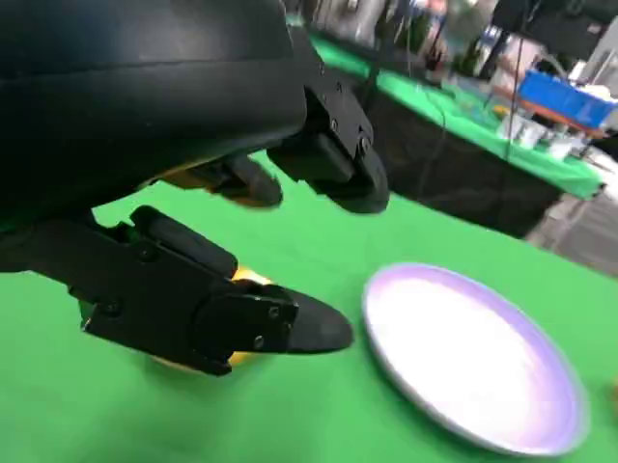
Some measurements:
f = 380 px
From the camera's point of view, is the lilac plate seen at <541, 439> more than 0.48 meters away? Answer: No.
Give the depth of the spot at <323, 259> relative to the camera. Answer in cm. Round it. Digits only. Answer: 40
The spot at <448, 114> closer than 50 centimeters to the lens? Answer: No.
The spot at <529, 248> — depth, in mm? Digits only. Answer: 634
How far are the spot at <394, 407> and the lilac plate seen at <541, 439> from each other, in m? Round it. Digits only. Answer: 0.11
